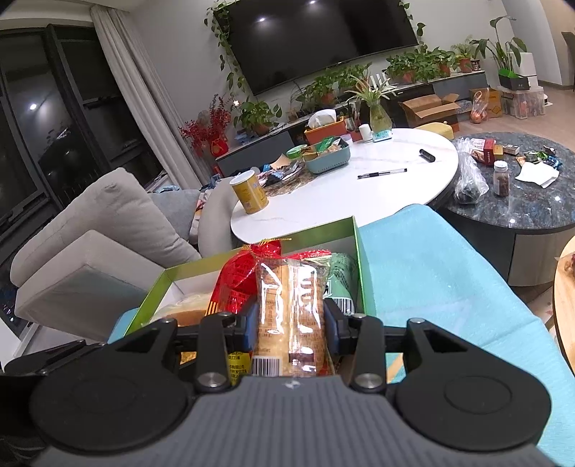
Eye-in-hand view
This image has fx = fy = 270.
Prompt: Estimate the distance that separates the surface at (460,140) and the surface at (217,32).
A. 8268 millimetres
B. 2115 millimetres
C. 1070 millimetres
D. 4182 millimetres
Response: B

Prompt: Estimate the distance that separates the surface at (137,238) and the surface at (311,143).
A. 76 millimetres
B. 166 millimetres
C. 366 millimetres
D. 803 millimetres
Response: D

Prompt: Estimate the distance that separates the surface at (389,192) and the surface at (145,101).
A. 576 millimetres
B. 1096 millimetres
C. 2086 millimetres
D. 3970 millimetres
Response: C

Prompt: Give the depth of the surface at (460,140) relative to the camera.
A. 719 millimetres
B. 397 millimetres
C. 1300 millimetres
D. 2353 millimetres
Response: A

Prompt: I'd like the distance from the camera to the surface at (281,93).
A. 2945 millimetres
B. 1460 millimetres
C. 2074 millimetres
Response: C

